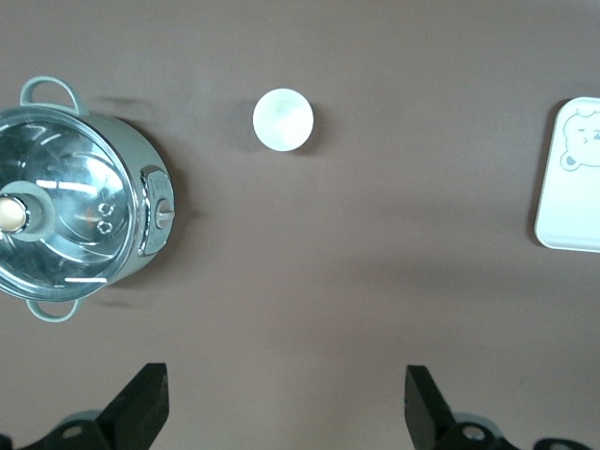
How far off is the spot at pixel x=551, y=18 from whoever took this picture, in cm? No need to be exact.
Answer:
I'd say 56 centimeters.
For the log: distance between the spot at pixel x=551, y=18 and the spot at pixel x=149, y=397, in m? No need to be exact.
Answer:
approx 0.68 meters
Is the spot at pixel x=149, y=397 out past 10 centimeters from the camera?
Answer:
yes
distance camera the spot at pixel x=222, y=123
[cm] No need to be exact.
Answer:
60 centimeters from the camera.
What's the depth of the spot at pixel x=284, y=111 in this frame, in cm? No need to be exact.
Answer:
About 54 centimeters.
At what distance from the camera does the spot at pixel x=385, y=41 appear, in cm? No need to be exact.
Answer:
About 57 centimeters from the camera.
